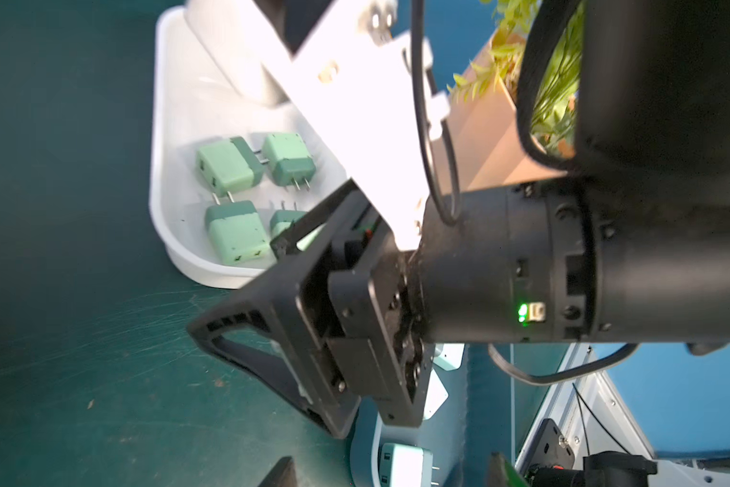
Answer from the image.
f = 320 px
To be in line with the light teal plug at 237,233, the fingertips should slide 134 mm to the left.
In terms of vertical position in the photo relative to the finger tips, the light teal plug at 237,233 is further up.
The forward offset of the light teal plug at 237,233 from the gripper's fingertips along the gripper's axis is 196 mm.
